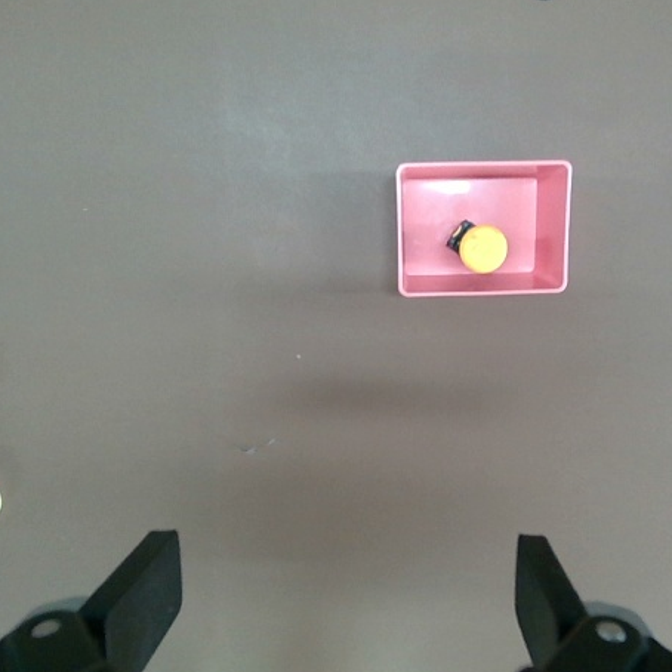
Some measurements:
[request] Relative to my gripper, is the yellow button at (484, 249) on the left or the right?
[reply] Right.
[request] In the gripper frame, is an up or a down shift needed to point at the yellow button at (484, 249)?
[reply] The gripper should go up.
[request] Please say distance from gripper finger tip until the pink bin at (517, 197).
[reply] I'd put it at 440 mm.
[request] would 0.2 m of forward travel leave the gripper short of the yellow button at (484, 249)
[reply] Yes
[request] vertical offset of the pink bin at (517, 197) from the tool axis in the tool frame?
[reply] Go 150 mm up.
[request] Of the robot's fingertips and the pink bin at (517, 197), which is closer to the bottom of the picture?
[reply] The robot's fingertips are nearer the bottom of the picture than the pink bin at (517, 197).
